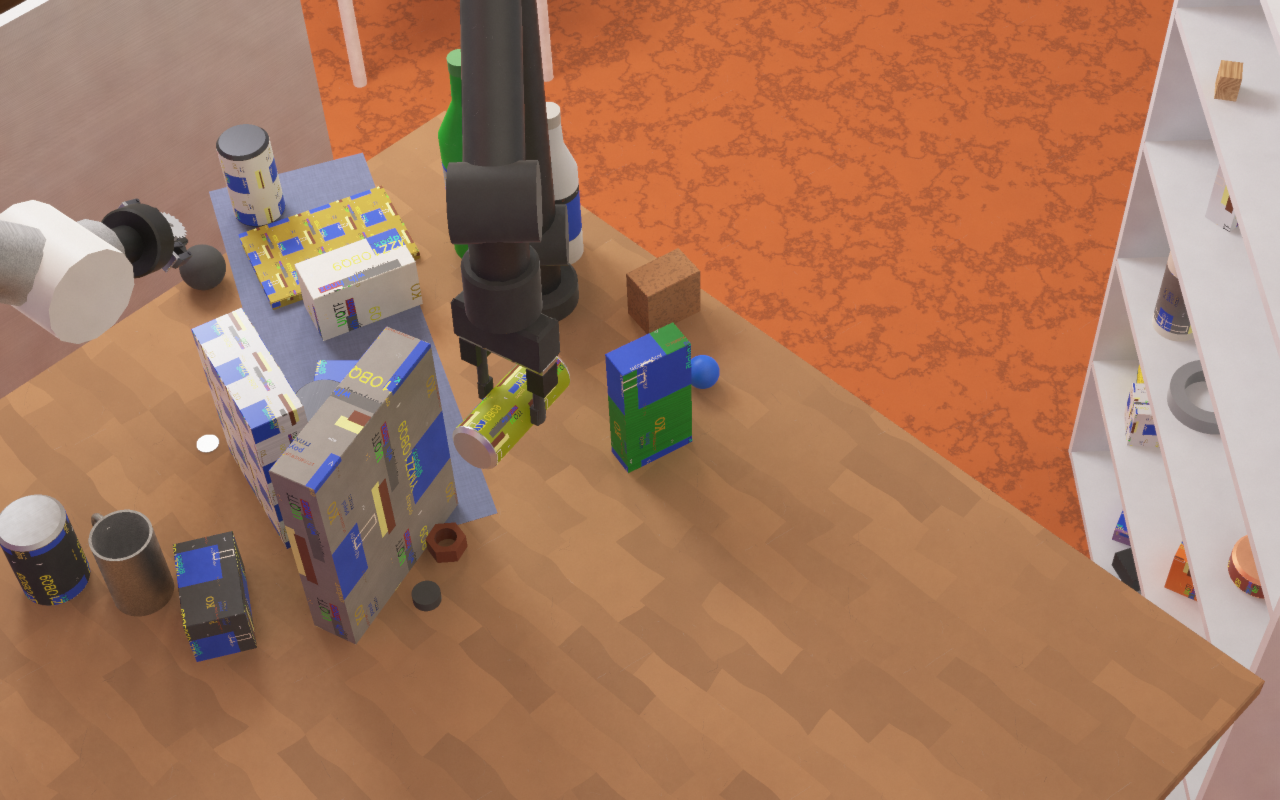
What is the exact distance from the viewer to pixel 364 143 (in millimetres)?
3701

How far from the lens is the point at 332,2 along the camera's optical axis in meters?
3.989

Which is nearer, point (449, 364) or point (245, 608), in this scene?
point (245, 608)

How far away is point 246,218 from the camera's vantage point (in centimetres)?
238.3

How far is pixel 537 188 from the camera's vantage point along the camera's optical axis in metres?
1.631

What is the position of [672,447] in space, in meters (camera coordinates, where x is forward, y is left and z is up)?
(2.136, -0.037, -0.054)

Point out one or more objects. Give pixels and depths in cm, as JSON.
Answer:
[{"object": "can", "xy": [250, 174], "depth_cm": 232.4}]

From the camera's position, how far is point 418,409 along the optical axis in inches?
75.71

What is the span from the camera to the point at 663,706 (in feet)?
6.328

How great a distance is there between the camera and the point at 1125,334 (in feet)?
9.553

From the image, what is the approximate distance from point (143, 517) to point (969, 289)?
1844mm

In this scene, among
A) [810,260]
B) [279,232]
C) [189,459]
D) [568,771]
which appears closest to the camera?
[568,771]

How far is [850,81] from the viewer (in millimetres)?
3777

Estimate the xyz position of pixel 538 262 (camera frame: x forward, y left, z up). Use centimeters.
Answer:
(170.3, 9.2, 12.5)

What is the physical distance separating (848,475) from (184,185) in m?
1.153

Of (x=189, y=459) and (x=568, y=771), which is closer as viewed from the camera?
(x=568, y=771)

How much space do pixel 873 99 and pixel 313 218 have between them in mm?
1658

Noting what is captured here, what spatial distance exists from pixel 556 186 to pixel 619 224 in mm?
1309
